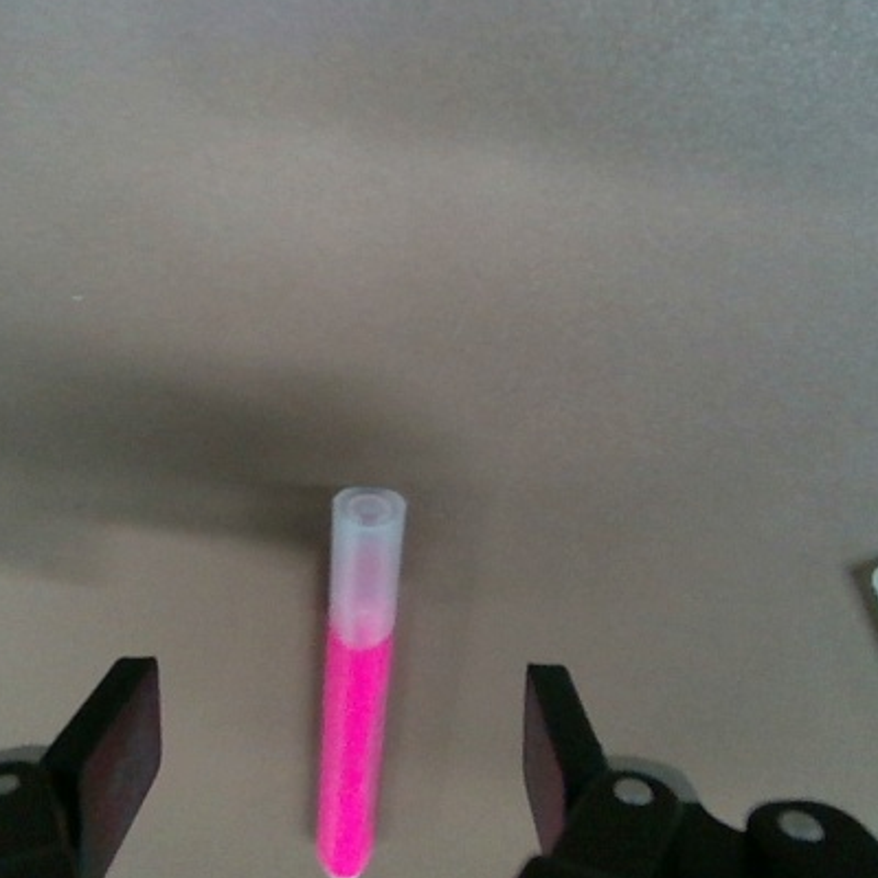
Prompt: The pink marker near (369,516) within 0.94 inches of the fingers' ends?
[A] Yes
[B] No
Response: B

